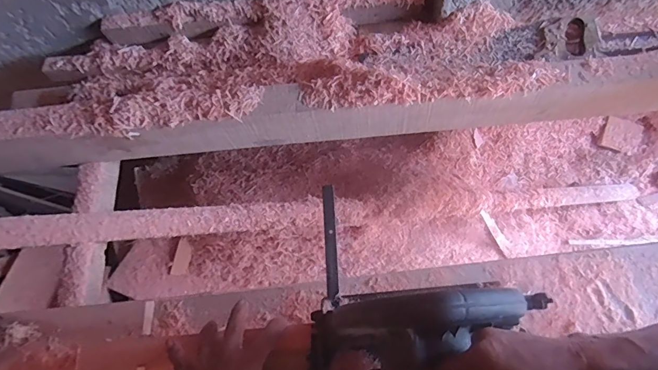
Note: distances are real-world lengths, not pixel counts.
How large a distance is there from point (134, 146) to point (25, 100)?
0.28 m

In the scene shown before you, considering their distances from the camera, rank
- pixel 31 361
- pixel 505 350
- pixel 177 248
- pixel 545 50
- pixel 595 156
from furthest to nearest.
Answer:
pixel 595 156
pixel 177 248
pixel 545 50
pixel 31 361
pixel 505 350

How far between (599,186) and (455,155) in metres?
0.55

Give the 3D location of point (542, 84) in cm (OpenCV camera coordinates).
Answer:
(39.5, -18.6, 69.4)

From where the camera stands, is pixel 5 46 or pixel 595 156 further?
pixel 595 156

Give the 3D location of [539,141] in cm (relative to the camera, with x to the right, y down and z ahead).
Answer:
(69.2, -14.1, 124.4)

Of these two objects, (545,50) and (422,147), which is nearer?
(545,50)

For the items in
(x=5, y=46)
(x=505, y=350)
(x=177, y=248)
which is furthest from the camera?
(x=177, y=248)

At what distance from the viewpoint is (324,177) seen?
110.8 cm

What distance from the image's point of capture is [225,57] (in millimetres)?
875

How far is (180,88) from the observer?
0.84m

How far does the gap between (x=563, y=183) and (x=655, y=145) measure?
41.5 centimetres

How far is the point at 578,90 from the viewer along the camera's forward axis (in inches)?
27.82

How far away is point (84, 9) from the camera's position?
0.85 metres

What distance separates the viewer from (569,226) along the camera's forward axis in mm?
1246

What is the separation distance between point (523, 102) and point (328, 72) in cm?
37.8

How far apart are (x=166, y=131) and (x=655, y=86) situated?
36.72 inches

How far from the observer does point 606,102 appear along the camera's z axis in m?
0.74

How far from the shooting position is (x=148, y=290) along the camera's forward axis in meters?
1.13

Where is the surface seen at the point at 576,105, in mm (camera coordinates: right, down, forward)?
(499, -161, 749)

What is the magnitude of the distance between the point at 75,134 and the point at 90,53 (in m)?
0.25

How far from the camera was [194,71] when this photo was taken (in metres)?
0.89
